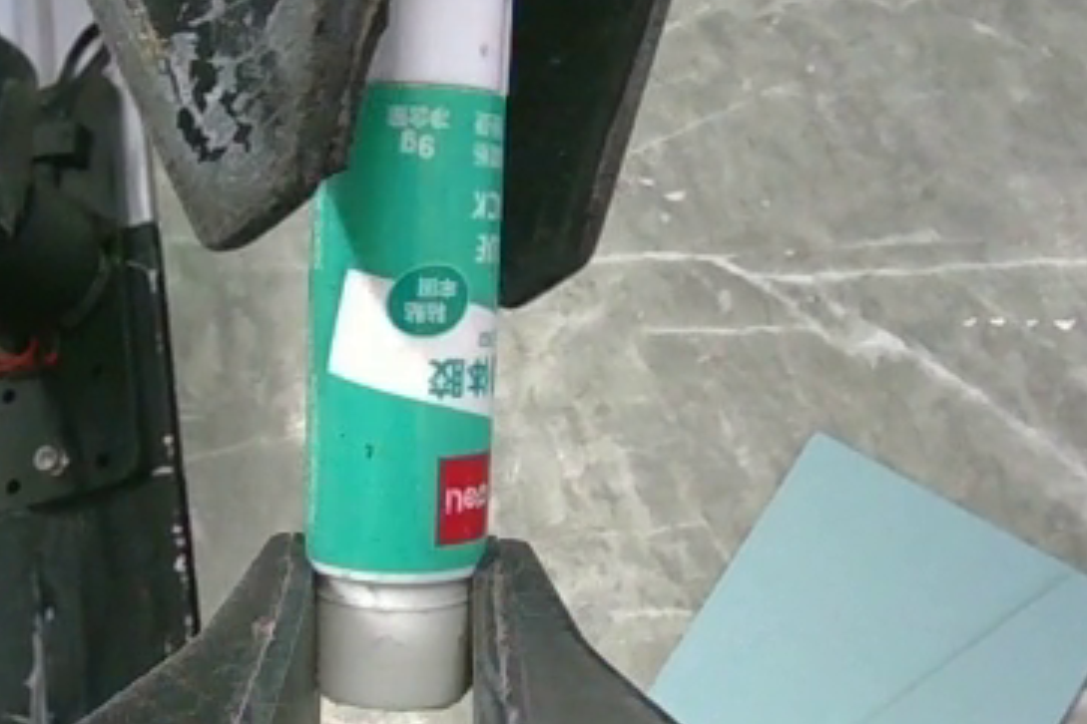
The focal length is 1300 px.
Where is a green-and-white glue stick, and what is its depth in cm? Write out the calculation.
Pixel: (408, 204)
Edge pixels: (313, 329), (495, 337)
Span in pixels = sqrt((495 - 313)**2 + (337 - 329)**2) = 182 px
Physical span ~ 1.8 cm
Distance = focal length * physical span / span in pixels = 1300 * 1.8 / 182 = 12.9 cm
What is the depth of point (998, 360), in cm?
43.8
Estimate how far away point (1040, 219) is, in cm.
45.1
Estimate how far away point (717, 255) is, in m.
0.480
